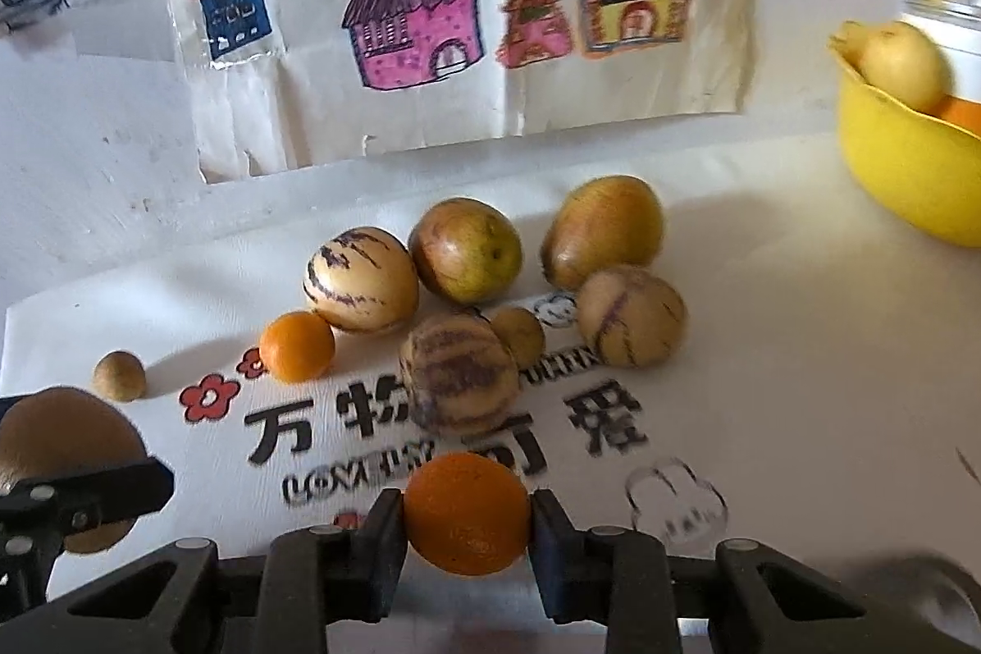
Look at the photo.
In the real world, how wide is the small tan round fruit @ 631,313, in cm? 5
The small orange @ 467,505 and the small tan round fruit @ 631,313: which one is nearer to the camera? small orange
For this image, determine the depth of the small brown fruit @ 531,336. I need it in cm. 27
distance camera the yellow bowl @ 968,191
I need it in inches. 11
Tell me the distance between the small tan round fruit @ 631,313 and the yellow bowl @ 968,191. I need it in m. 0.26
